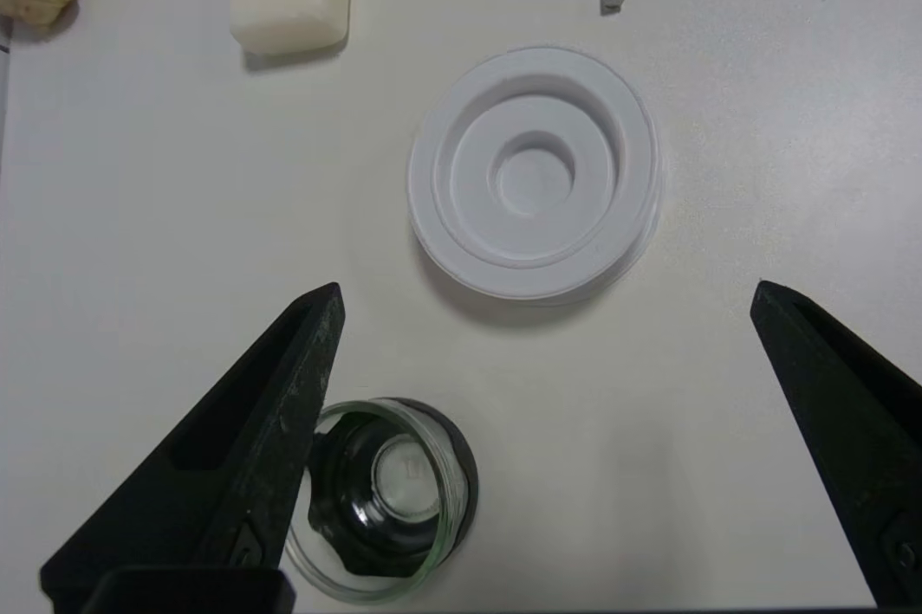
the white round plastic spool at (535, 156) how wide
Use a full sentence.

The white round plastic spool at (535, 156) measures 4.1 inches across.

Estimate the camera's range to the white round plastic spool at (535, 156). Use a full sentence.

Measured from the camera, the white round plastic spool at (535, 156) is 9.4 inches away.

